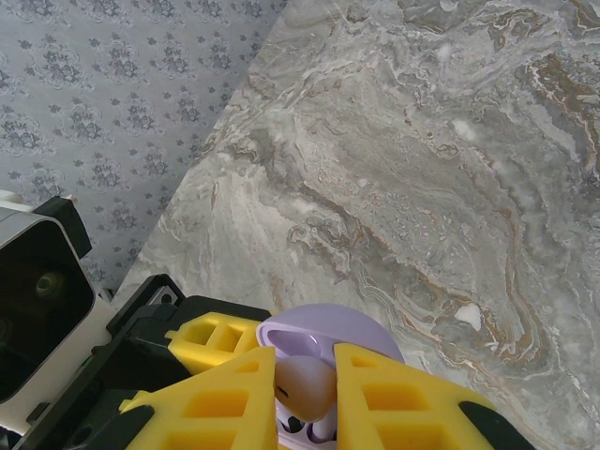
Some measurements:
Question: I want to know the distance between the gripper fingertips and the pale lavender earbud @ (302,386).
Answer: 6 mm.

